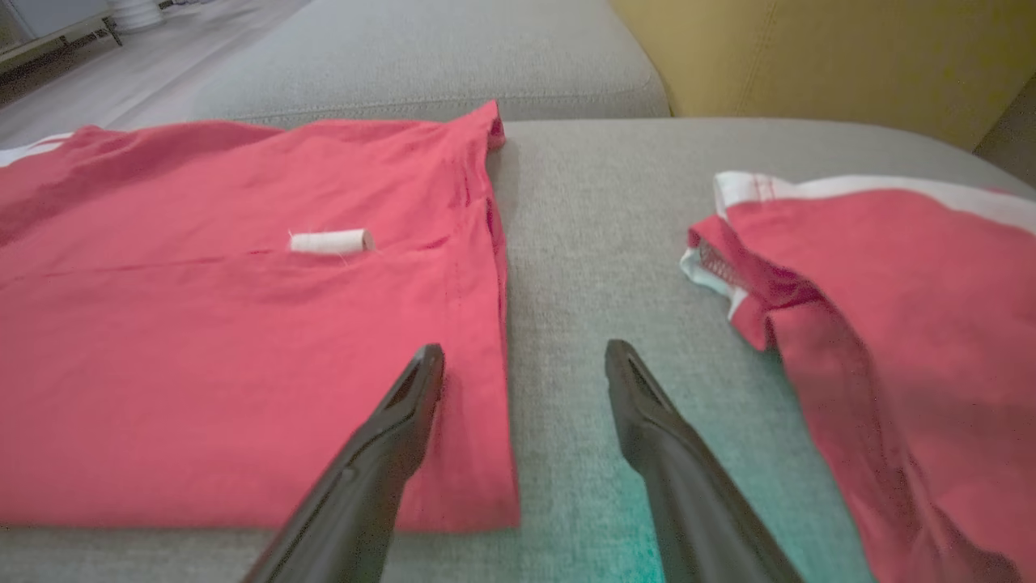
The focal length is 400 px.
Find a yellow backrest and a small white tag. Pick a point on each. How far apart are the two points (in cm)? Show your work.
Yellow backrest: pixel (809, 56), depth ≈ 32.5 cm
Small white tag: pixel (332, 240), depth ≈ 14.6 cm
Difference across the image ≈ 37.0 cm
Depth difference = 32.5 − 14.6 = 17.9 cm
Straight-line distance = √(difference across the image² + depth difference²) = √(37.0² + 17.9²) = 41.1 cm
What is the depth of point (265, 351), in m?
0.124
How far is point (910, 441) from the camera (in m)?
0.081
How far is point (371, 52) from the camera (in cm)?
42.6
